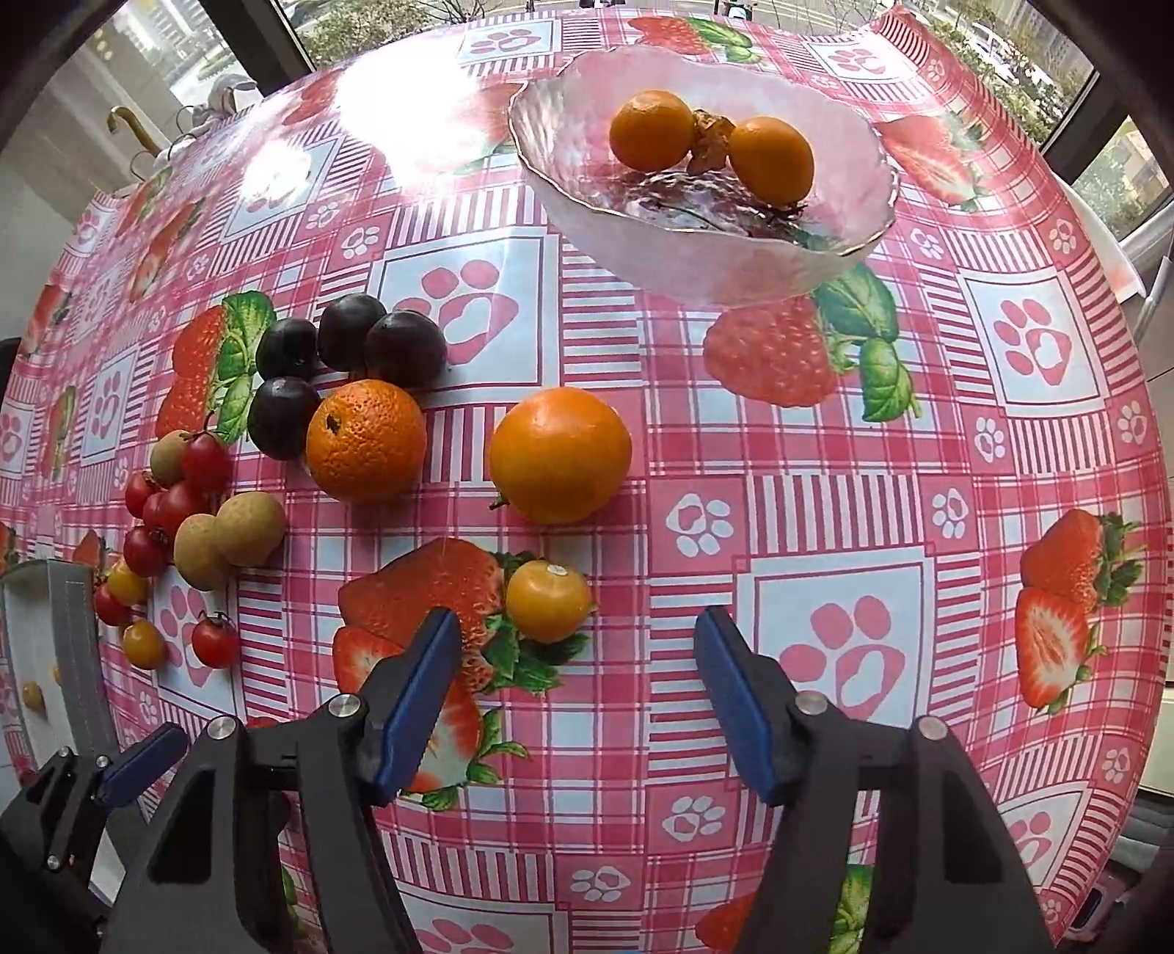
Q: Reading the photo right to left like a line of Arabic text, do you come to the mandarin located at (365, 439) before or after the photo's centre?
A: After
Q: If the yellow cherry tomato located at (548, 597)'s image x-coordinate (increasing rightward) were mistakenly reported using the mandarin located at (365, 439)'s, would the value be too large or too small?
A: Too small
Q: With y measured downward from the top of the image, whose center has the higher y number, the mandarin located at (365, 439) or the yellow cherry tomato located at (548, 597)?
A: The yellow cherry tomato
